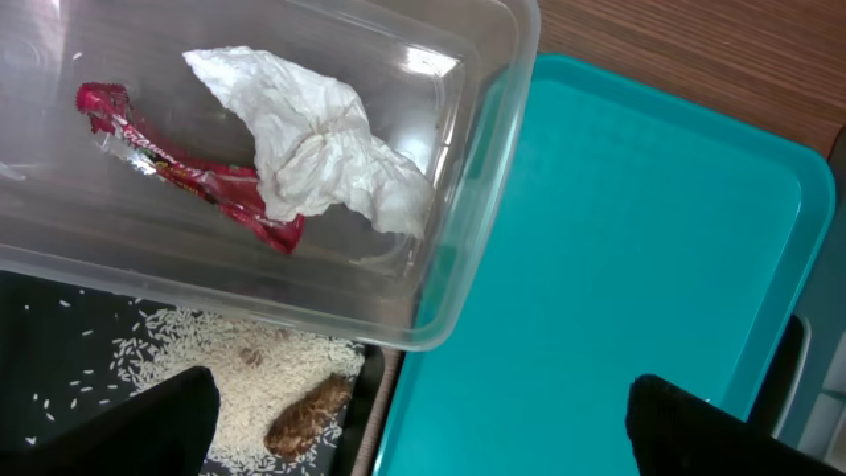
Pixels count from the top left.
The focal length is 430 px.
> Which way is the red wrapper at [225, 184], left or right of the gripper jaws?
Relative to the end effector, the red wrapper at [225, 184] falls on the left.
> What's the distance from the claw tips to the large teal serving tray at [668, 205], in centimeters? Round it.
The large teal serving tray at [668, 205] lies roughly 32 centimeters from the fingertips.
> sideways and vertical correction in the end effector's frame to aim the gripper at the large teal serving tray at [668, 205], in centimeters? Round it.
The sideways and vertical offset from the gripper's axis to the large teal serving tray at [668, 205] is 19 centimeters to the right and 5 centimeters down.
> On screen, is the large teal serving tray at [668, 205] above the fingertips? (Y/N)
Y.
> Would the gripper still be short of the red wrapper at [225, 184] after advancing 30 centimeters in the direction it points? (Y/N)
N
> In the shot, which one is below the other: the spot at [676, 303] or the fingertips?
In the shot, the fingertips are below the spot at [676, 303].
